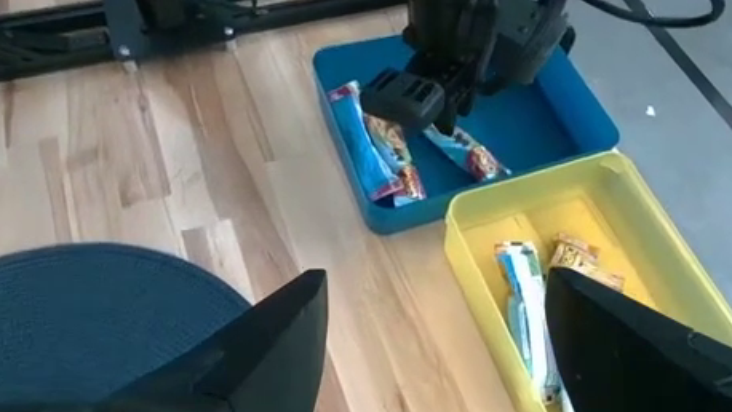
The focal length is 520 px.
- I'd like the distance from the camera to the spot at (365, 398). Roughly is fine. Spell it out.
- four hundred eleven millimetres
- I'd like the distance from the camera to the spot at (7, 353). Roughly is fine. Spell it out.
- four hundred seven millimetres
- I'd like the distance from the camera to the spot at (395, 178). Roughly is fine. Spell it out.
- four hundred eighty-two millimetres
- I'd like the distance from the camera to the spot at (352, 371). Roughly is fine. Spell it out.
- four hundred twenty millimetres
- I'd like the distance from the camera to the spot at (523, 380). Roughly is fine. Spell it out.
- three hundred seventy-three millimetres
